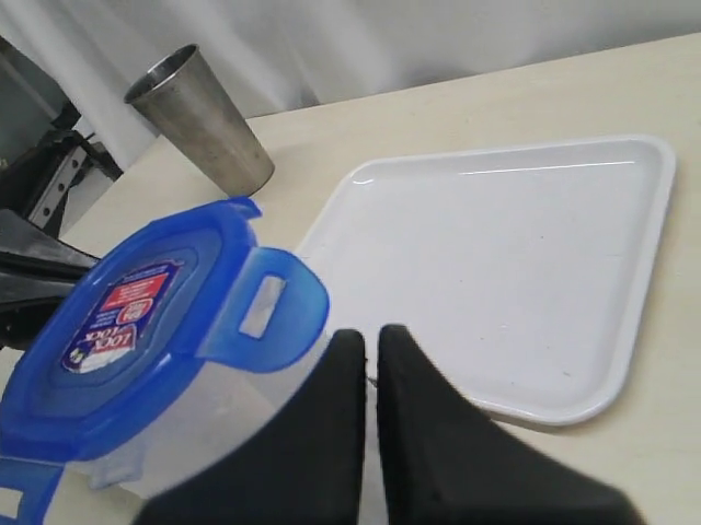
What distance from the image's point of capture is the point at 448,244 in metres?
0.371

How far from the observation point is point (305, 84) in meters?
0.662

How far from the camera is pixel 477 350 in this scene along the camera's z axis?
0.992 ft

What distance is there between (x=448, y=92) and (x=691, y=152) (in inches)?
9.49

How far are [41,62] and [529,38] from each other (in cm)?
72.6

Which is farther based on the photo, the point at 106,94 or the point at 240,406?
the point at 106,94

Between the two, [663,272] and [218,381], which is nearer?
[218,381]

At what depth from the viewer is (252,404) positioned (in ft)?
0.480

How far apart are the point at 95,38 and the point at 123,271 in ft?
2.497

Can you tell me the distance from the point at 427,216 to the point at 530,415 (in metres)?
0.180

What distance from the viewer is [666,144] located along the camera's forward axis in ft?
1.060

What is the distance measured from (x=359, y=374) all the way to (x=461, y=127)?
1.321 feet

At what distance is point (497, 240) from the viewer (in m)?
0.350

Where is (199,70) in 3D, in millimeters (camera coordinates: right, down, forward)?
(-143, -163, 520)

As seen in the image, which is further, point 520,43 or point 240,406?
point 520,43

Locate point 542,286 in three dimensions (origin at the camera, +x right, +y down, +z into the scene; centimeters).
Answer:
(11.0, 2.6, 30.9)

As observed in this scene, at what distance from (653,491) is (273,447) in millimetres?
213

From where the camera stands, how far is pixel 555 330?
0.939 ft

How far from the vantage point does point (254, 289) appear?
0.150 metres

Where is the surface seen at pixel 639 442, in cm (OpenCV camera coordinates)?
(12.4, 8.6, 23.3)

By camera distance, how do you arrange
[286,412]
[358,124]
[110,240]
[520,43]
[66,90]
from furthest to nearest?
[66,90] → [110,240] → [358,124] → [520,43] → [286,412]

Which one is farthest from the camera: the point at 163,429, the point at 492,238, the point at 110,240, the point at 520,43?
the point at 110,240

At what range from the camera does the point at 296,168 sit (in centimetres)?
57.5
